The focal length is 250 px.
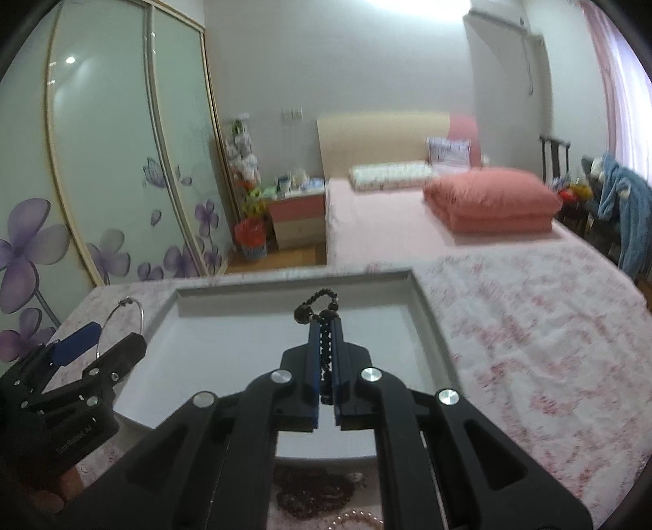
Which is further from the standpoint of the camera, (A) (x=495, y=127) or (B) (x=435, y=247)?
(A) (x=495, y=127)

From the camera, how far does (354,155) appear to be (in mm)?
1960

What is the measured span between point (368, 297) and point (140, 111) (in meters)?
1.557

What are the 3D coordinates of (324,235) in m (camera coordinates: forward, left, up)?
(2.013, 0.007, 0.249)

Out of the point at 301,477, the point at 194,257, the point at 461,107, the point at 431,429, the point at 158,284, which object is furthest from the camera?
the point at 461,107

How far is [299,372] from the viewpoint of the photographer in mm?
84

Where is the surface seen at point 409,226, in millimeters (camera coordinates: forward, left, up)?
(1174, -417, 194)

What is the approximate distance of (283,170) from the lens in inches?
82.61

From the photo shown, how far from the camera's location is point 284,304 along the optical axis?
1.000ft

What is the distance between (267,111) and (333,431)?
2263 mm

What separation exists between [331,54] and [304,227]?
1554 millimetres

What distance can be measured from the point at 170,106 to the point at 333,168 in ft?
4.611

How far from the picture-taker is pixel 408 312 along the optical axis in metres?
0.271

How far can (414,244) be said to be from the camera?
103.1cm

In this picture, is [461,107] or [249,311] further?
[461,107]

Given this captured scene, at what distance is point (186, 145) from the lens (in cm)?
141.4

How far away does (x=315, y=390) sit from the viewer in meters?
0.076

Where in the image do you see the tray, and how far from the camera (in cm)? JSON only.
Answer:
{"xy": [421, 303], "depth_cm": 25.0}

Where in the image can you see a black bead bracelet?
(316, 304)
